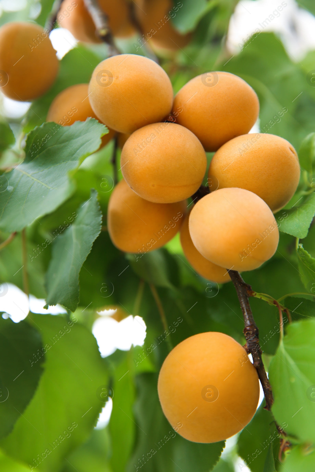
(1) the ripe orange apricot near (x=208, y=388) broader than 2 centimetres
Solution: Yep.
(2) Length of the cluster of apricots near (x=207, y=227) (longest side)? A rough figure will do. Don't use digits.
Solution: Seventeen centimetres.
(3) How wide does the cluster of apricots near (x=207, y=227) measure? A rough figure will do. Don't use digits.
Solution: Eight centimetres.
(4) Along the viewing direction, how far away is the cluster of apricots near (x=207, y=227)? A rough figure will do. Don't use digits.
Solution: Twenty-two centimetres.
